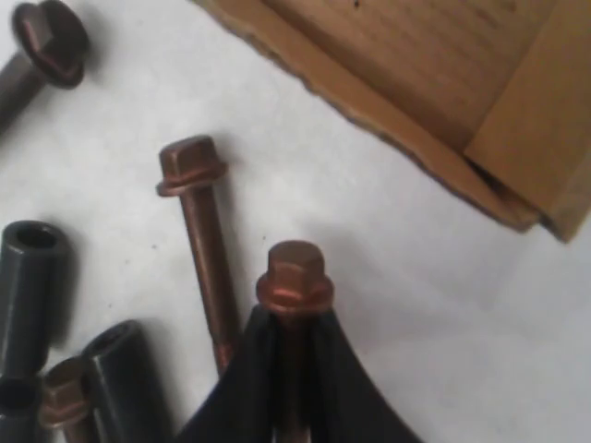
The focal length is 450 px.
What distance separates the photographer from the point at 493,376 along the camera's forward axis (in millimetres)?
138

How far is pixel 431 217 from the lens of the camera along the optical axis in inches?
5.05

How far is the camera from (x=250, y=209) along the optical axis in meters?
0.136

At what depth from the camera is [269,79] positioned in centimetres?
12.5

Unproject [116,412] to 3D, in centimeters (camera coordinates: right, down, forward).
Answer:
(-5.4, 6.2, 13.9)

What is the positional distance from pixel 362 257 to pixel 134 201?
0.070 m

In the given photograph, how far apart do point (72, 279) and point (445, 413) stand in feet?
0.407

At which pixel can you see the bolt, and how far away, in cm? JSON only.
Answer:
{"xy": [294, 276], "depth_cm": 11.5}

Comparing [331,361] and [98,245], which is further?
[98,245]

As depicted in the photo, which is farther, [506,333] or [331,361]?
[506,333]

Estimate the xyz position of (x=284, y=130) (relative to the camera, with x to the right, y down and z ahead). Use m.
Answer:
(-0.004, -0.020, 0.128)

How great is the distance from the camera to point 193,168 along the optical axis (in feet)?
0.394

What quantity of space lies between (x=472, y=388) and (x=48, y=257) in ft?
0.432

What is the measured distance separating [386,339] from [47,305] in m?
0.104

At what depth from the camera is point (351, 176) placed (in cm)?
12.9

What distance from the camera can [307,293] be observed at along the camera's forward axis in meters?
0.114

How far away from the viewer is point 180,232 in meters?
0.141
